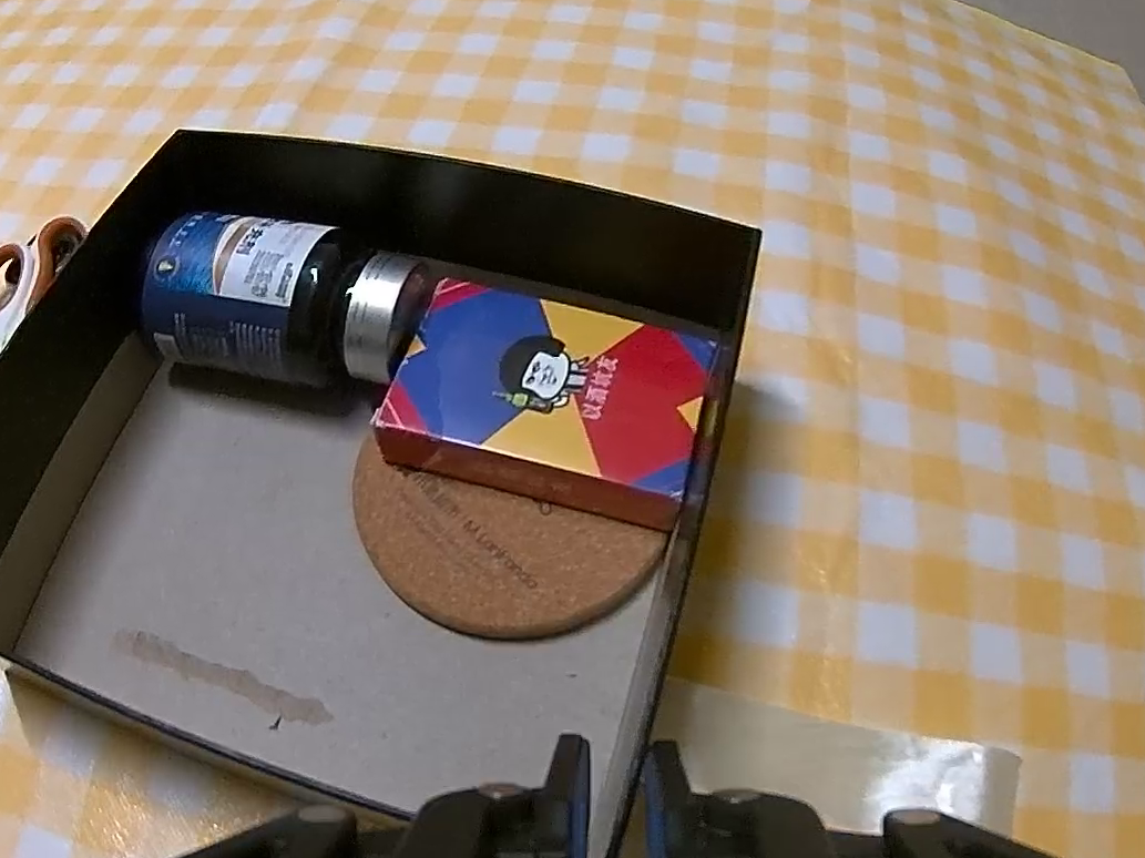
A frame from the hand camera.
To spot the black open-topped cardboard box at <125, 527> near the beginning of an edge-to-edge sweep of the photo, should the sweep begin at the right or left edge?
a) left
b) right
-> a
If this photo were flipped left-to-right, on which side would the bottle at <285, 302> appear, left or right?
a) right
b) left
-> a
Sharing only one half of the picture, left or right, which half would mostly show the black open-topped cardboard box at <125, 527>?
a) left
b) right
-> a
